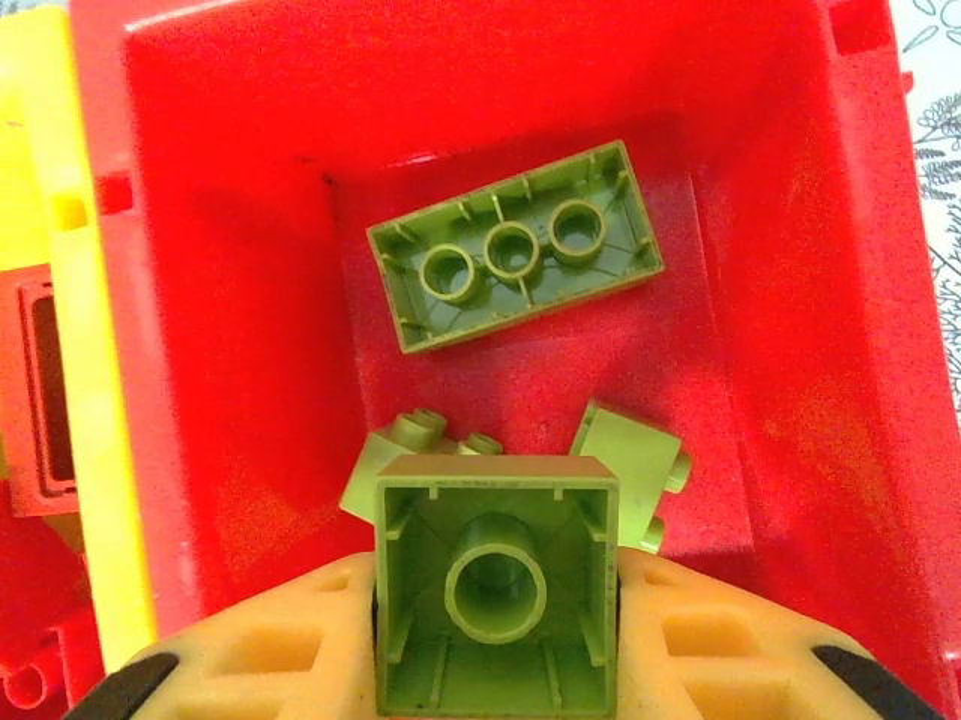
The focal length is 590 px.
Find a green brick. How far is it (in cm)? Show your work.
Location: (499, 543)
Opposite edges: (377, 585), (616, 585)
Size in pixels = 616 - 377 = 239 px
Actual size ≈ 3.1 cm
Distance = focal length * actual size / size in pixels = 590 * 3.1 / 239 = 7.7 cm
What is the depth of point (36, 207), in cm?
14.4
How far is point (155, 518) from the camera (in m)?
0.092
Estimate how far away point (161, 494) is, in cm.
9.2
